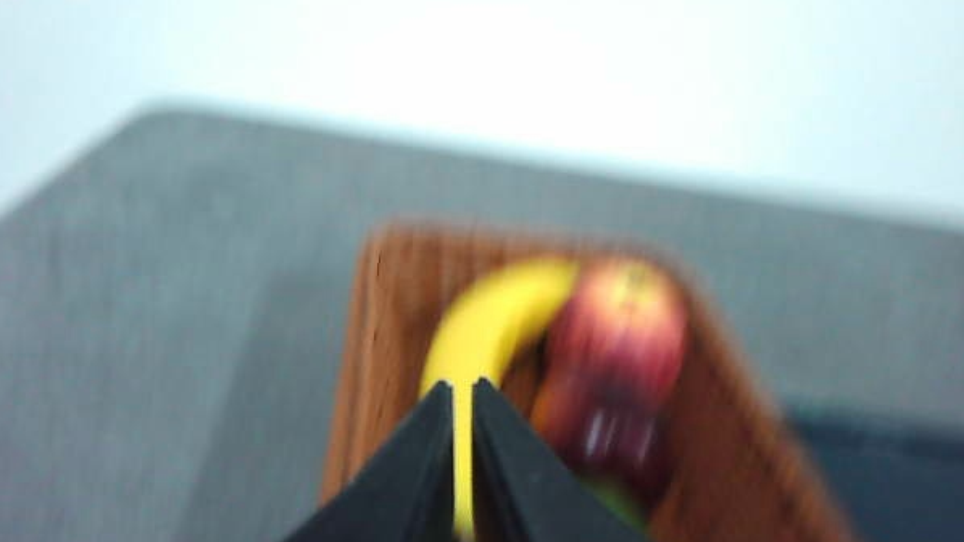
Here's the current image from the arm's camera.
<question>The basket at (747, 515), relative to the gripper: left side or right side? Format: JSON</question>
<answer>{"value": "right"}</answer>
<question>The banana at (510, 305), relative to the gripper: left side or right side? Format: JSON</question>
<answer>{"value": "right"}</answer>
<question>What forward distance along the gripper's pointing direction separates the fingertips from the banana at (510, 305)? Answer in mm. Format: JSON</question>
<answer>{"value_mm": 254}</answer>
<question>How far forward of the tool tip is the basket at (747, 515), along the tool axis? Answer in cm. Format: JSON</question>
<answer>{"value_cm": 14.0}</answer>
